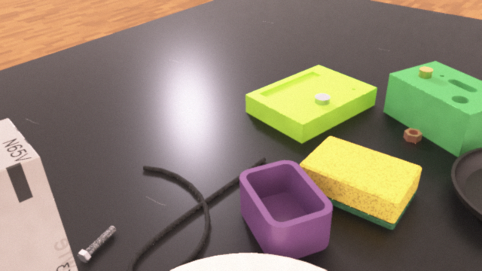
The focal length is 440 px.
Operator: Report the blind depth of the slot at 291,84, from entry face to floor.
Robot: 0.4 centimetres.
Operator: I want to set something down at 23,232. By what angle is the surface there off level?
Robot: 90 deg.
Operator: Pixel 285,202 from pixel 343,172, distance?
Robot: 5.7 centimetres.
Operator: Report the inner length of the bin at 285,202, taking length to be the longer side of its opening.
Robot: 6.5 centimetres.
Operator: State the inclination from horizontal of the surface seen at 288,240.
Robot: 90 deg.
